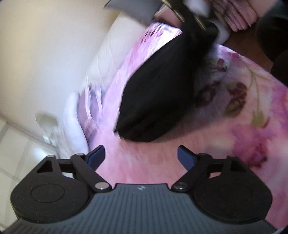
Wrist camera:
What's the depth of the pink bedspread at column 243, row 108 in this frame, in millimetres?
~133 mm.
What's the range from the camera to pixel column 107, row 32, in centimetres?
~104.4 cm.
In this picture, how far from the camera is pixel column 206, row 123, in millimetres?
~182 mm.
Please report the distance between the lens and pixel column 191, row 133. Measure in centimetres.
~20.1 cm.
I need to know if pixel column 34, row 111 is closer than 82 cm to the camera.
No.
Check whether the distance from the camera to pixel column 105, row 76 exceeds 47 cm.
Yes.
